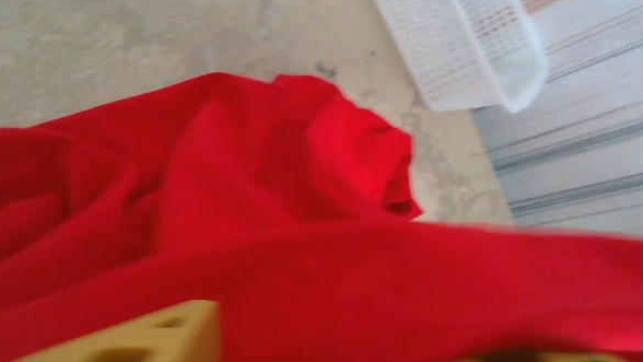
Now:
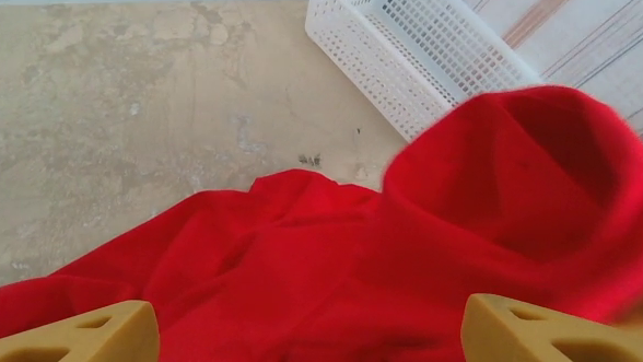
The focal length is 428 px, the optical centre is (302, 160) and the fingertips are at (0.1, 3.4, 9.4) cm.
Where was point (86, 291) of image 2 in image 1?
[86, 161]
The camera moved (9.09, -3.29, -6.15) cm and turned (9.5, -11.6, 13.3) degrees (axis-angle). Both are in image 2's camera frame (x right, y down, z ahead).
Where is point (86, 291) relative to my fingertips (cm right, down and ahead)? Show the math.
Match in image 1: (86, 161)
Lens distortion: small
Without the rotation = (86, 161) rotated by (-9.5, 11.6, -13.3) degrees = (195, 267)
Shift in x = 195 - 86 = 109 px
Pixels from centre = 195 - 302 = -107 px
Depth = (focal length · move right - pixels from centre · move ahead) / shift = (428 · 9.09 - (-107) · (-6.15)) / 109 = (3890.52 - 658.05) / 109 = 3232.47 / 109 = 29.7 cm
Right of the camera ≈ -15.2 cm
Down from the camera ≈ 9.2 cm
Offset = (right, down, depth) - fingertips = (-15.2, 9.2, 29.7) - (0.1, 3.4, 9.4) = (-15.3, 5.8, 20.3) cm
Between the fingers? no
